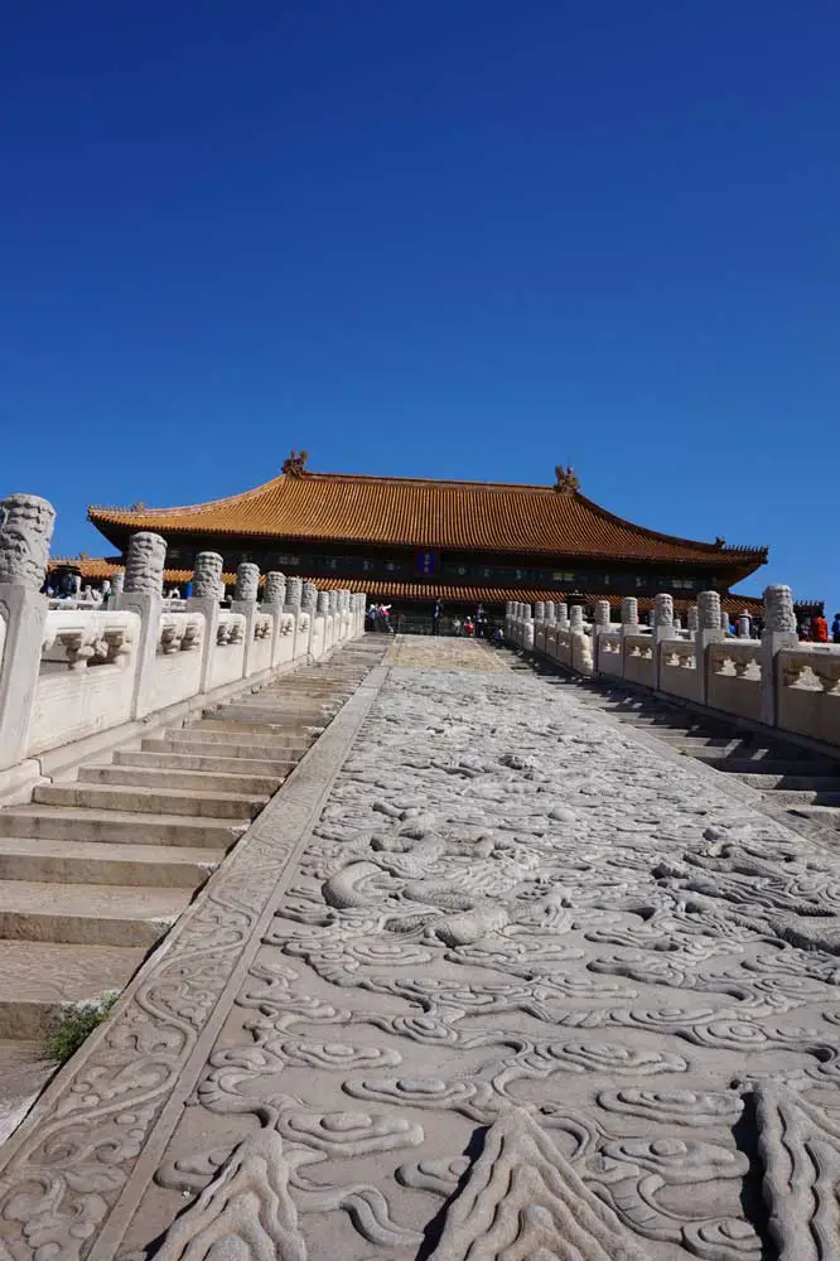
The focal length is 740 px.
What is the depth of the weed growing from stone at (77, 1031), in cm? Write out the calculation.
Edge pixels: (114, 992), (53, 1063)
True span ≈ 28.0 cm
Apparent span = √((114 - 53)² + (1063 - 992)²) = 94 px
Distance = focal length · true span / apparent span = 740 · 28.0 / 94 = 220.4 cm
